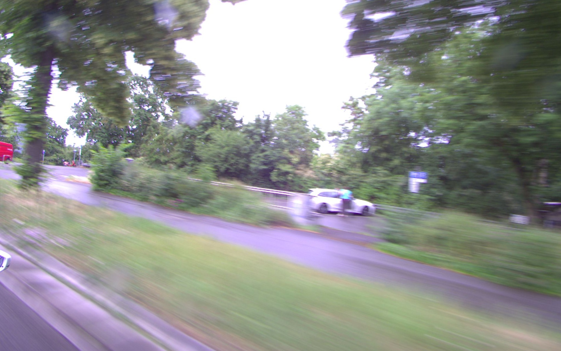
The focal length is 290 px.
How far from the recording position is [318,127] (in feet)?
141

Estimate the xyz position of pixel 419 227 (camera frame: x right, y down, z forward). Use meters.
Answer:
(3.55, 1.09, 7.40)

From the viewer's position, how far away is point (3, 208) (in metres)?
5.89

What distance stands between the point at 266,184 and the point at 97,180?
1484 centimetres

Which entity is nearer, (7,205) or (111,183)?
(7,205)

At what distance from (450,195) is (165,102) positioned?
58.0ft

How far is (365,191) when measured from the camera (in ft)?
69.4

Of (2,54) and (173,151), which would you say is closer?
(2,54)

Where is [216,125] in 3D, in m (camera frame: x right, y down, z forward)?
(-6.52, -5.54, 28.83)

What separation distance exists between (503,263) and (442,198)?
14793 millimetres

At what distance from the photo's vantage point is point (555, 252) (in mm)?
5213

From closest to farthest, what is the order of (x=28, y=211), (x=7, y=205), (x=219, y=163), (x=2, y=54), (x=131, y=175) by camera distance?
(x=28, y=211) < (x=7, y=205) < (x=2, y=54) < (x=131, y=175) < (x=219, y=163)

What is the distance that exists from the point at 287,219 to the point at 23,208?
693 centimetres

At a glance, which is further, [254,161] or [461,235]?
[254,161]

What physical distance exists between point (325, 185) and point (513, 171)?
40.7 feet

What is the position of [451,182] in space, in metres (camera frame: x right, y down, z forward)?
(12.26, -0.09, 20.79)

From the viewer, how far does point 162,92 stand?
7964mm

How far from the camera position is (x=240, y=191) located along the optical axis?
34.1 feet

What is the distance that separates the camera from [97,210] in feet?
24.2

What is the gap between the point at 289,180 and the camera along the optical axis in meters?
24.4

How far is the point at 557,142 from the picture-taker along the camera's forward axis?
1207 centimetres

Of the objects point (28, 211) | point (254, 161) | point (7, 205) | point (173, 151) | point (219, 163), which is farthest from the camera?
point (173, 151)

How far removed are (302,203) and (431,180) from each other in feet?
51.5
